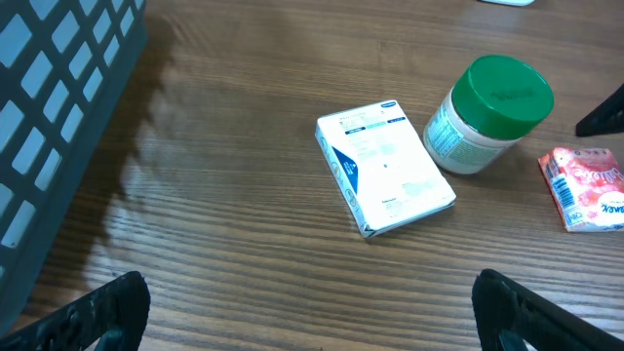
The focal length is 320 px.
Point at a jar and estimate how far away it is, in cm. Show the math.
Location: (499, 101)
Edges: (455, 86), (513, 144)
Apparent size = √((513 − 455)² + (144 − 86)²) = 82 px
Actual size ≈ 6.2 cm
Depth = focal length × actual size ÷ apparent size = 320 × 6.2 ÷ 82 = 24.2 cm
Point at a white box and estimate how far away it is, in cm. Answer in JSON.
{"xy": [395, 188], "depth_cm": 25.3}
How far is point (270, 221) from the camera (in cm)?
25.4
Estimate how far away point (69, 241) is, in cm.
23.1
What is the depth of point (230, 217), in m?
0.252
